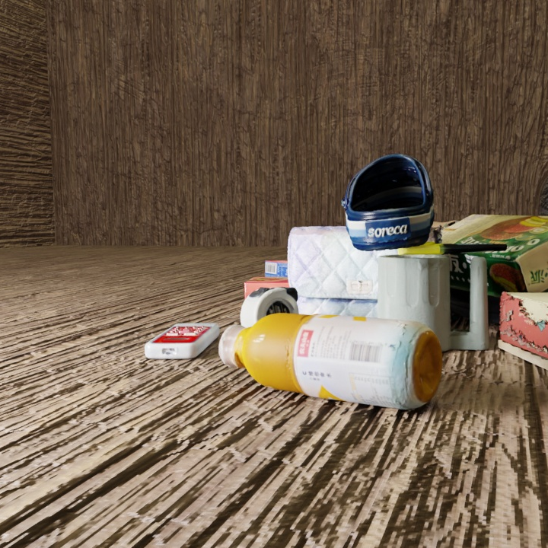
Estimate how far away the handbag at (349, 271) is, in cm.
88.7
